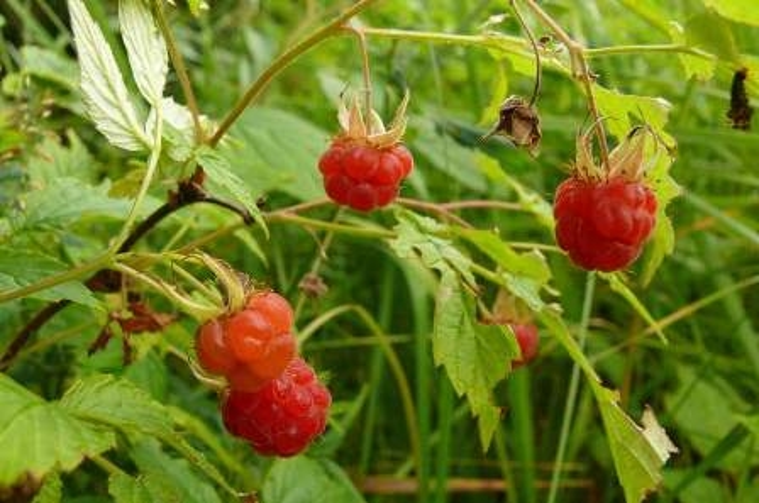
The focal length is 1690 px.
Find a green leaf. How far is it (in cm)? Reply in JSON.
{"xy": [470, 351], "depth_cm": 27.0}
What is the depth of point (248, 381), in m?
0.224
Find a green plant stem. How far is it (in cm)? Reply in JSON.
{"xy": [143, 187], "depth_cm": 23.1}
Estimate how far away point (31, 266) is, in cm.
24.1
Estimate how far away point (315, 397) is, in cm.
24.2
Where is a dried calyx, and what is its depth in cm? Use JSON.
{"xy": [617, 158], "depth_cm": 25.8}
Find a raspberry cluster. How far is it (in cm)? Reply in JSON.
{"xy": [265, 376], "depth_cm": 22.4}
